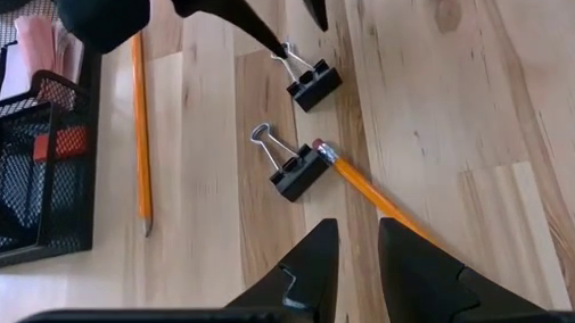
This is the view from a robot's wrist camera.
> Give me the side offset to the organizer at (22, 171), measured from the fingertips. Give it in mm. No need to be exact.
left 256 millimeters
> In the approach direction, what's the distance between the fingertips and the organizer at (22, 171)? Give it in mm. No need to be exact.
around 175 millimeters
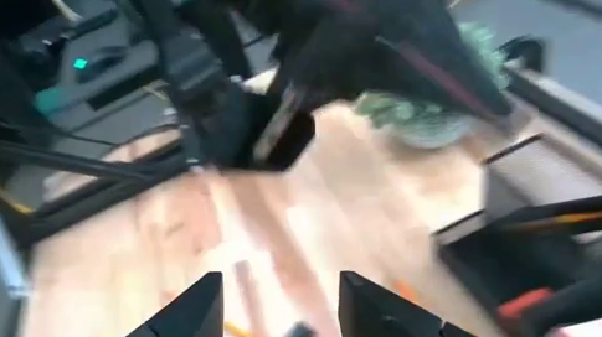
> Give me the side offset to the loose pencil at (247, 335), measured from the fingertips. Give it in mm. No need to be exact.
left 12 millimeters
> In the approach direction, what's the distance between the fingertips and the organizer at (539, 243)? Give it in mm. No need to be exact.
around 194 millimeters
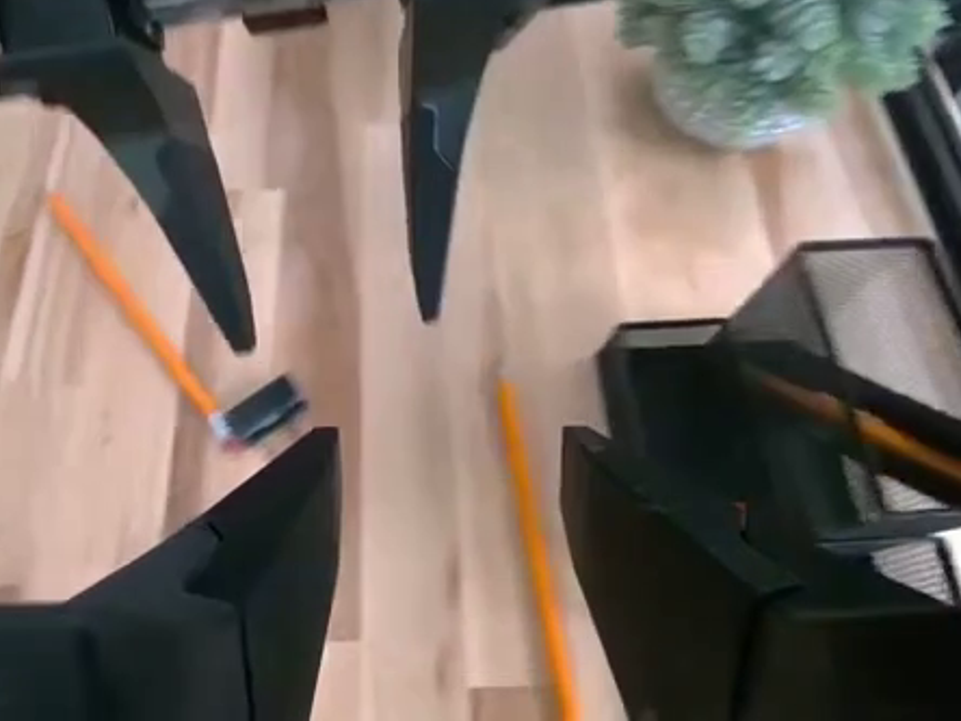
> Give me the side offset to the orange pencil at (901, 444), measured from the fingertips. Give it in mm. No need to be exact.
right 161 millimeters
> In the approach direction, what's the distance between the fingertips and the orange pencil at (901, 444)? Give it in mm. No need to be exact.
around 111 millimeters
